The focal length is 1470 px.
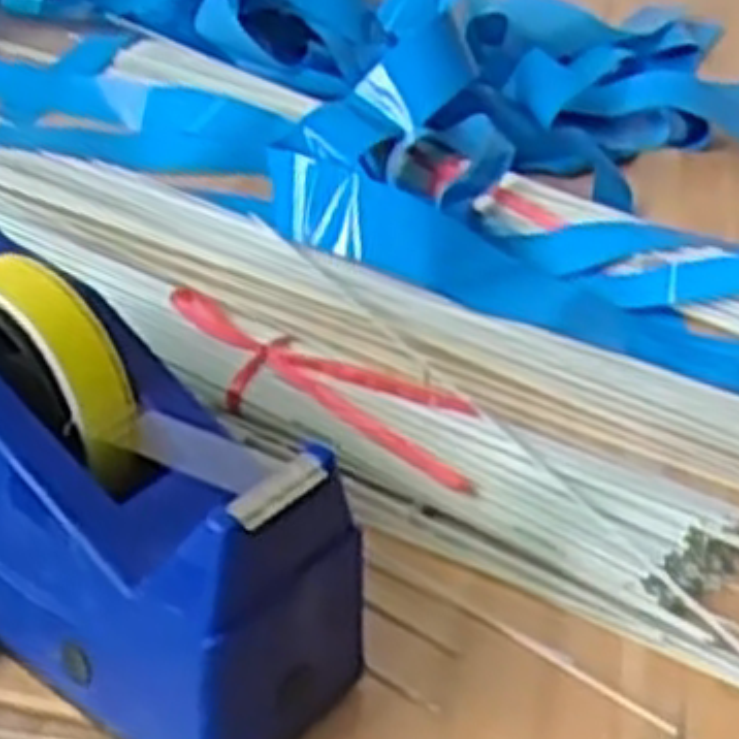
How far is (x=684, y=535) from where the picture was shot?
51.4cm

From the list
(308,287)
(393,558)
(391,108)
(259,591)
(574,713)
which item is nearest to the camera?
(259,591)

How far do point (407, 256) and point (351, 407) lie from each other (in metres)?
0.120

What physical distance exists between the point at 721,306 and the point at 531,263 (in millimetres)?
89

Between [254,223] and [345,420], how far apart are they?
168 millimetres

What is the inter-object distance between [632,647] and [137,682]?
0.548 ft

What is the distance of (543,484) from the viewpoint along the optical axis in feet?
1.746

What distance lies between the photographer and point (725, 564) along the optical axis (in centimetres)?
52.3

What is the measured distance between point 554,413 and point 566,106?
0.281 m

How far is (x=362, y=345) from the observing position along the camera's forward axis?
61.5 cm

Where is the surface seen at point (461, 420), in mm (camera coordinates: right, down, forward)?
(35, 19, 556)

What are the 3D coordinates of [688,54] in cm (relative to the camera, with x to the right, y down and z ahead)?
(19.8, -19.5, 89.0)

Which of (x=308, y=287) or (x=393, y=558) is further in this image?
(x=308, y=287)

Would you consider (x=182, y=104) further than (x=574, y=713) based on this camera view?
Yes

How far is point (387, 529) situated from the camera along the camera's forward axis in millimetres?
538

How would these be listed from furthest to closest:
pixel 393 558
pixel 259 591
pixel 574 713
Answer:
pixel 393 558, pixel 574 713, pixel 259 591

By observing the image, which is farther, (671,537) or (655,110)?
(655,110)

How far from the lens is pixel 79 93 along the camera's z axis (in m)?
0.784

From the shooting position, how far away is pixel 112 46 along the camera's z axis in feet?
2.679

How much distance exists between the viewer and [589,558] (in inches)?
20.26

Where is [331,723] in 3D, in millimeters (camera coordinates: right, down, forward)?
(-11, 109, 469)

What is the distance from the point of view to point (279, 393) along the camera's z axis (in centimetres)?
56.9

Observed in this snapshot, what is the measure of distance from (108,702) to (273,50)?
0.493 meters
